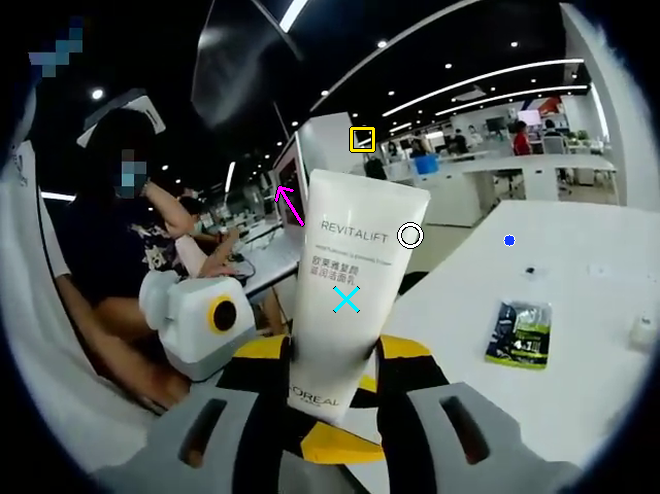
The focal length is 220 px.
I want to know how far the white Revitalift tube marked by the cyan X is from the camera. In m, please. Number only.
0.080
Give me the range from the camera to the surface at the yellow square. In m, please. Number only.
5.061
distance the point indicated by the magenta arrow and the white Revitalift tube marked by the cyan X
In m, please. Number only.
0.617
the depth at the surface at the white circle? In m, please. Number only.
0.073
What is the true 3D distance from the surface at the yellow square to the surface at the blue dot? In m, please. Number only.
5.252
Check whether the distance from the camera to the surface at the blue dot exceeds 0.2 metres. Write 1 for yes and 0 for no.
1
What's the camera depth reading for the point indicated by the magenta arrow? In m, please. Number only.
0.643
